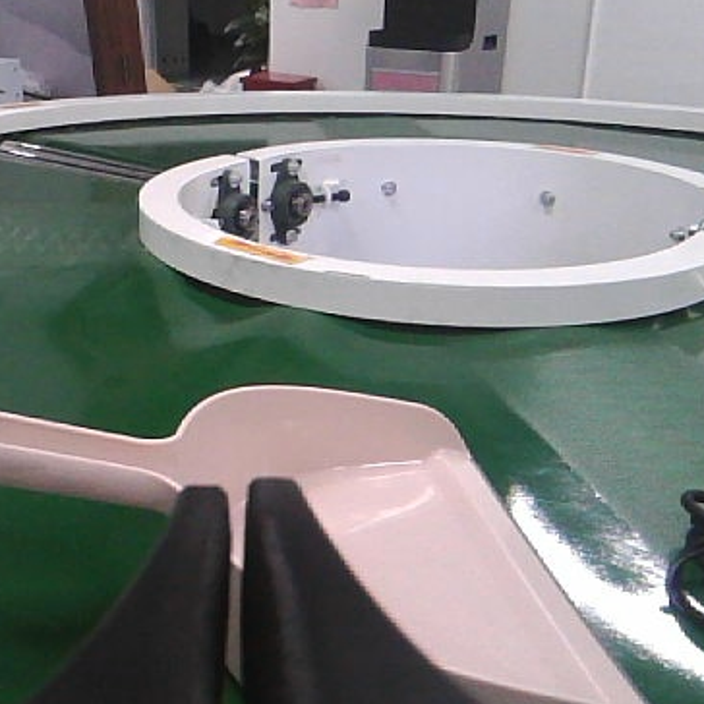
Estimate the distance from the fingertips to the dustpan at pixel 416,525. Report lengths in centimeters. Answer: 34.1 cm
